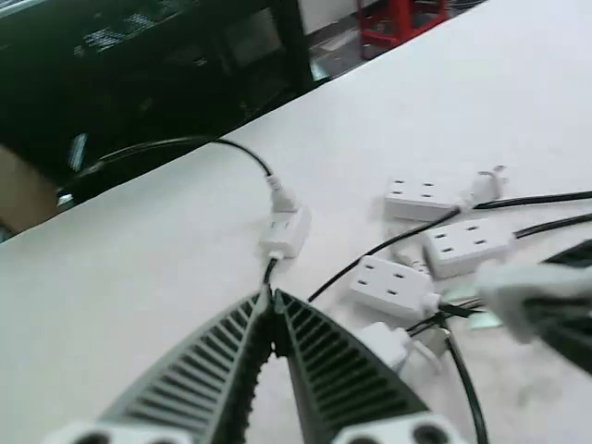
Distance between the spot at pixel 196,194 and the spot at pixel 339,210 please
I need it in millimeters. 157 millimeters
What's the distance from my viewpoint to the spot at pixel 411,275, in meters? 0.265 meters
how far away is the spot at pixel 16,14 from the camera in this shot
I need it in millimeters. 432 millimeters
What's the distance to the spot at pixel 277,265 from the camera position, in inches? 13.0 inches
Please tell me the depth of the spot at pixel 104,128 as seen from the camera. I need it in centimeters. 60.2 centimeters
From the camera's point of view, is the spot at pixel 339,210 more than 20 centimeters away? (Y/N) Y
